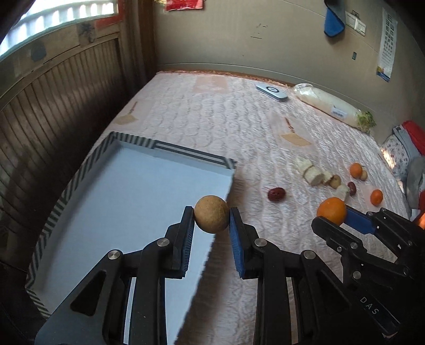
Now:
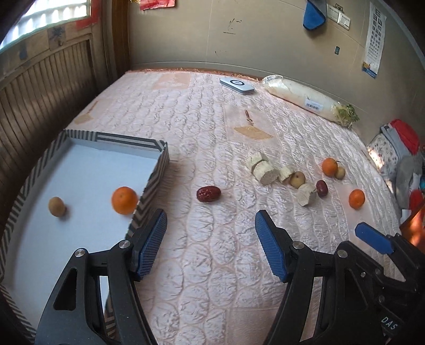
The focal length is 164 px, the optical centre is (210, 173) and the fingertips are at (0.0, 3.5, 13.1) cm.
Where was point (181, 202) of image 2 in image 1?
[254, 202]
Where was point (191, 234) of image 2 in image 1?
[267, 228]
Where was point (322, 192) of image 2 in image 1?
[352, 192]
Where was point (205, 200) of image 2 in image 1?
[275, 199]
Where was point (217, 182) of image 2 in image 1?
[280, 184]
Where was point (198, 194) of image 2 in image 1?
[270, 194]
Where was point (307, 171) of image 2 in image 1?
[340, 174]
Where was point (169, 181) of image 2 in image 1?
[241, 183]
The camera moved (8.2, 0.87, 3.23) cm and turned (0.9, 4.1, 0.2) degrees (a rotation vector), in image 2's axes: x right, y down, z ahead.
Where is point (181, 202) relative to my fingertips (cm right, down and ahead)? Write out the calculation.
In image 1: (254, 202)
Lens distortion: small
With the camera's turn undone = (254, 202) rotated by (-0.9, -4.1, -0.2) degrees = (242, 204)
Shift in x = 242 - 181 = 61 px
Pixels from centre = 242 - 210 = 32 px
Depth = (focal length * move right - pixels from centre * move ahead) / shift = (164 * 8.2 - 32 * 3.23) / 61 = (1344.8 - 103.36) / 61 = 1241.44 / 61 = 20.4 cm
Right of the camera = (x - centre x) * depth / focal length = (181 - 210) * 20.4 / 164 = -3.6 cm
Down from the camera = (y - centre y) * depth / focal length = (202 - 173) * 20.4 / 164 = 3.6 cm
From the fingertips = (right, down, depth) - fingertips = (-3.6, 3.6, 20.4) - (0.0, 3.5, 13.1) = (-3.6, 0.1, 7.3) cm
If I closed now, would that point be between the fingertips? no
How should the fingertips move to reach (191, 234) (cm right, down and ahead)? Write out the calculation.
In image 1: (267, 228)
Lens distortion: too large to triangulate
Depth ~ 17.0 cm
Right of the camera ~ -2.1 cm
Down from the camera ~ 6.7 cm
From the fingertips = (right, down, depth) - fingertips = (-2.1, 6.7, 17.0) - (0.0, 3.5, 13.1) = (-2.1, 3.2, 3.9) cm
If I closed now, would that point be between the fingertips? no
